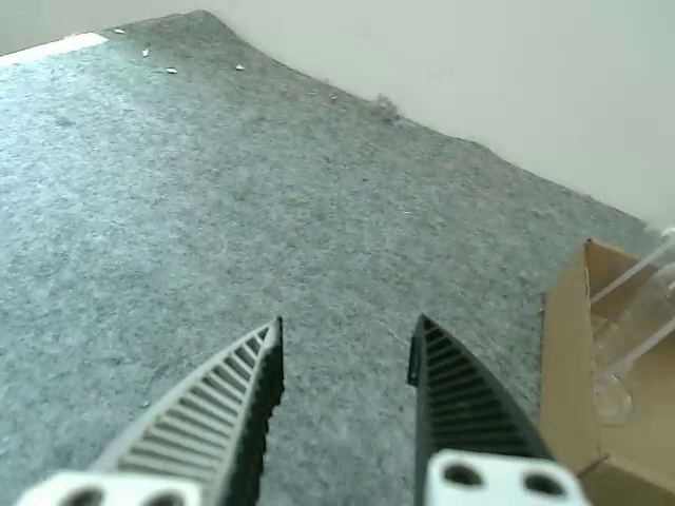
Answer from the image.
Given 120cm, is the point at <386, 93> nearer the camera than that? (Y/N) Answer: Y.
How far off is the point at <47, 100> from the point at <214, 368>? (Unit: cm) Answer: Around 37.2cm.
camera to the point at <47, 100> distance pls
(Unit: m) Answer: Around 0.379m.
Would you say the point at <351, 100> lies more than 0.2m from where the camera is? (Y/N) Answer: Y.
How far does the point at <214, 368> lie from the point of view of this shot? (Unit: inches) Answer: Around 4.1in.
